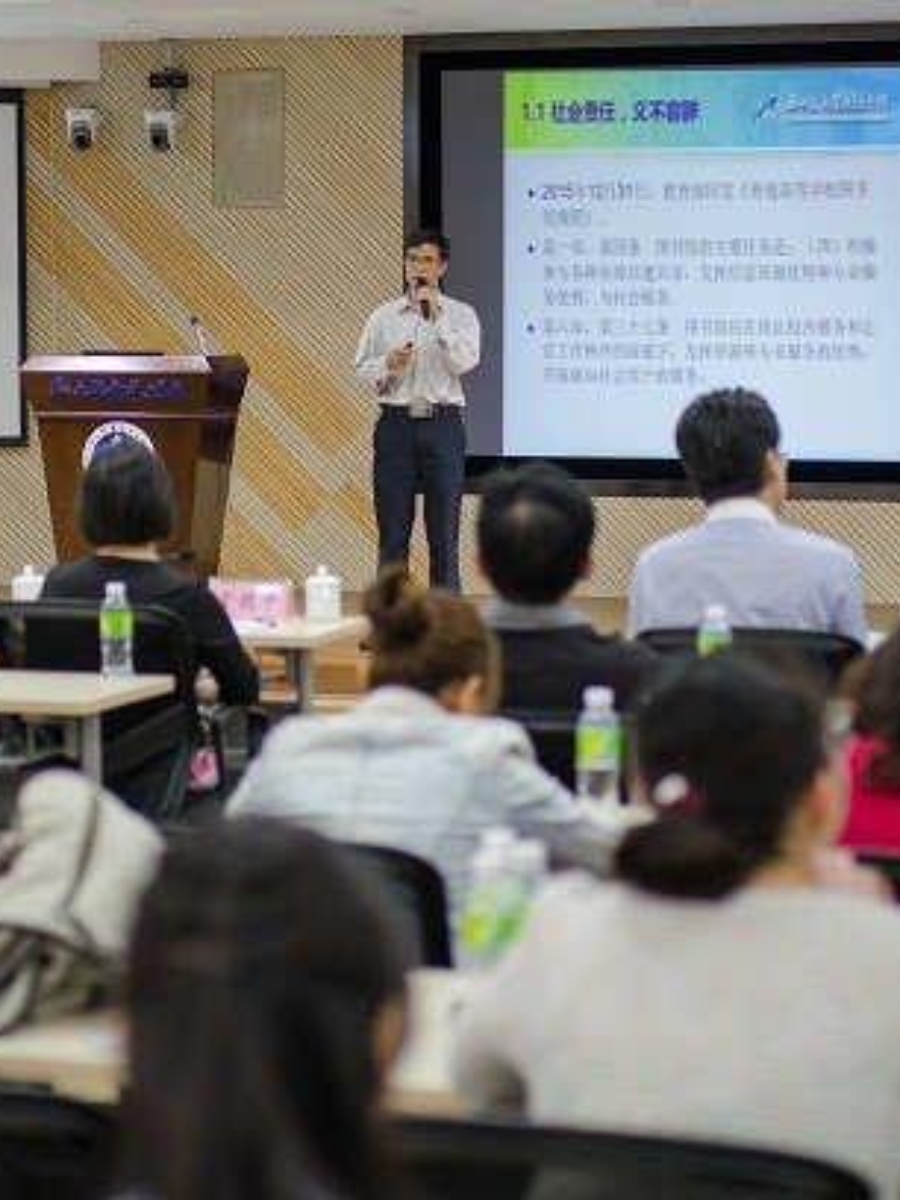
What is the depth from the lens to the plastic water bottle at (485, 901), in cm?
288.5
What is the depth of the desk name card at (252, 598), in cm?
678.1
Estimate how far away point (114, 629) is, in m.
5.516
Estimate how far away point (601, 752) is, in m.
3.895
